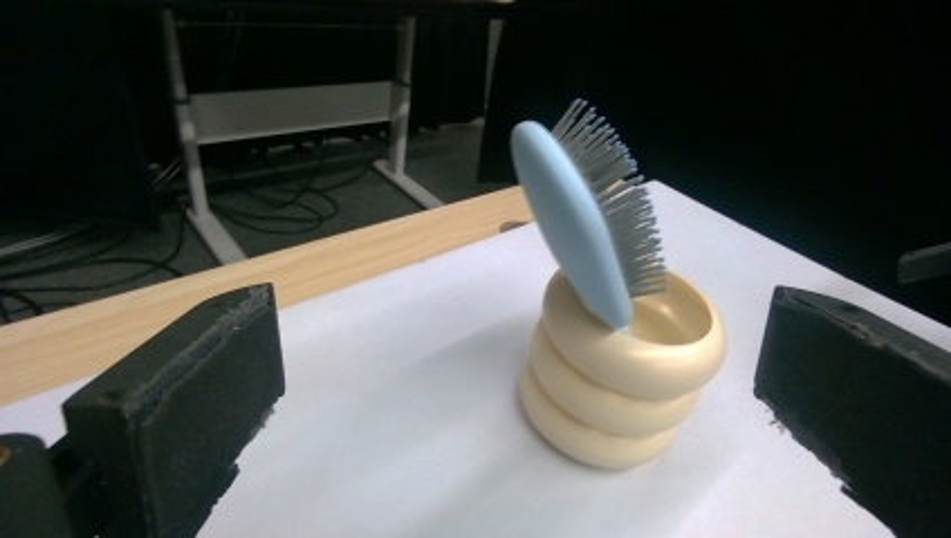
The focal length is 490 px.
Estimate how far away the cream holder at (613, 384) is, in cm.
25.6
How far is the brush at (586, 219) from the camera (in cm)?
19.2
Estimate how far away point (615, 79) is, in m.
1.448
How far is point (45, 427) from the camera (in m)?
0.257
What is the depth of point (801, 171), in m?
1.156
